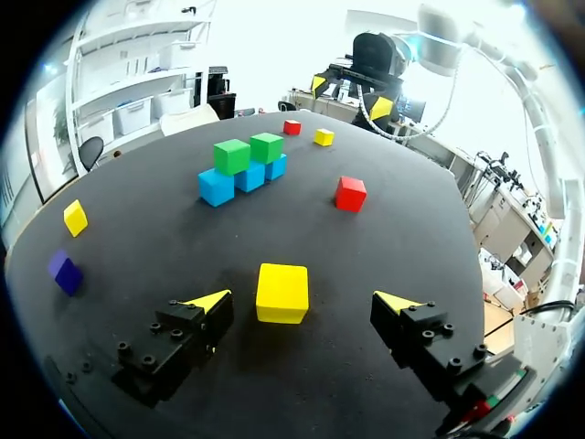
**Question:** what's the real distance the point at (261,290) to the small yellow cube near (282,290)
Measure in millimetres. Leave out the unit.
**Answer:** 13

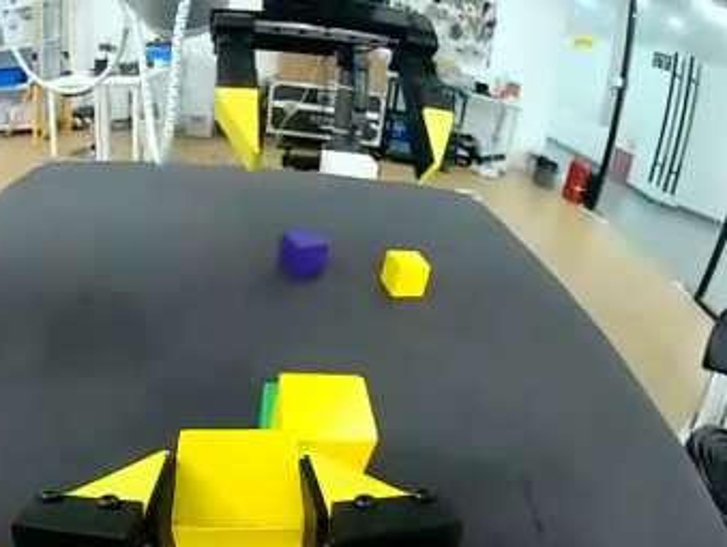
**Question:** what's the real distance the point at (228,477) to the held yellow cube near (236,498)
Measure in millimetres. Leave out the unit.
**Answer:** 6

